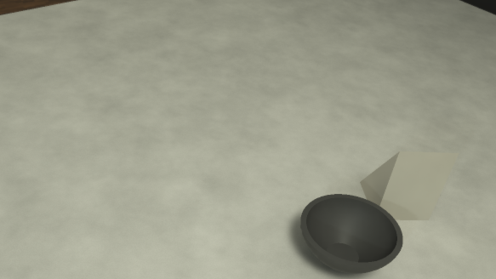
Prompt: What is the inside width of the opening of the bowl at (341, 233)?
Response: About 7.7 cm

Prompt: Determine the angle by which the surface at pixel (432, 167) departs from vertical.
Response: About 0°

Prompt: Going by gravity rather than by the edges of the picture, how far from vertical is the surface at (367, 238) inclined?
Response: About 43°

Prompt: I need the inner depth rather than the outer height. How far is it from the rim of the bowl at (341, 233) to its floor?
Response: About 3.4 cm

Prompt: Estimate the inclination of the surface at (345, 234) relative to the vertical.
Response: About 46°

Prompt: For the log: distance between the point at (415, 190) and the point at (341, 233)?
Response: About 8.2 cm

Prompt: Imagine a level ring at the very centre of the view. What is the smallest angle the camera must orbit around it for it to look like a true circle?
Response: About 55°

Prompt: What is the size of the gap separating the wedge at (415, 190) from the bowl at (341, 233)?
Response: About 2.2 cm

